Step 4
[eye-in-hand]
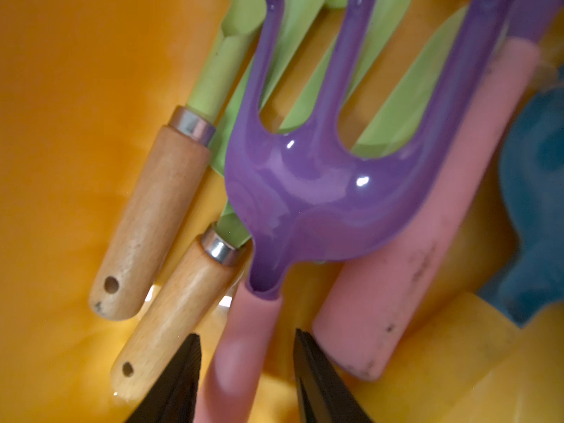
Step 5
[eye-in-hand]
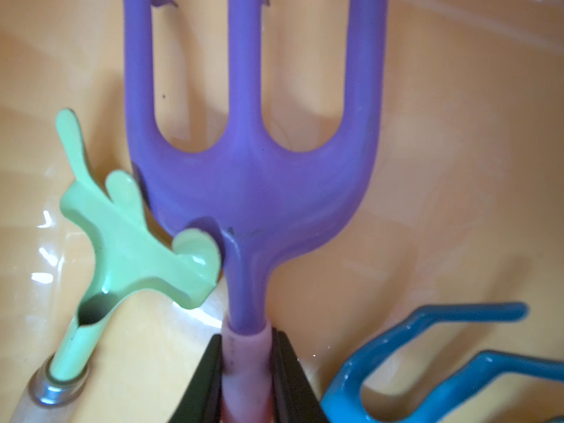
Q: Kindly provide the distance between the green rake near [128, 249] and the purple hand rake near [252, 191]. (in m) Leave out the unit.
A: 0.05
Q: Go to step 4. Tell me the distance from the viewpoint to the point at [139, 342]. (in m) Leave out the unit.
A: 0.10
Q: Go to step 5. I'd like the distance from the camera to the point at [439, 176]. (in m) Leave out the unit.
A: 0.09
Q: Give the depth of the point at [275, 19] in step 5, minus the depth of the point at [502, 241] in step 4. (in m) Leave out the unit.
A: -0.02
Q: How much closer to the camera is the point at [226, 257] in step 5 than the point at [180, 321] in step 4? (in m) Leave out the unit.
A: 0.03
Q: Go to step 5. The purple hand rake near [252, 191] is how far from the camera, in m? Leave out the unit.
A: 0.07
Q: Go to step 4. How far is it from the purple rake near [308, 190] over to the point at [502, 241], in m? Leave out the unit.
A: 0.07
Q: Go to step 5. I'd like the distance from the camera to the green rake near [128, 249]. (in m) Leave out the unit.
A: 0.08
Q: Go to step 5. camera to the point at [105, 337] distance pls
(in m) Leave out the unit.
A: 0.10
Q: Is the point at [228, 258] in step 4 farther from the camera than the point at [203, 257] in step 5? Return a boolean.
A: True
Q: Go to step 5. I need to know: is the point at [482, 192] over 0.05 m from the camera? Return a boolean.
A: True
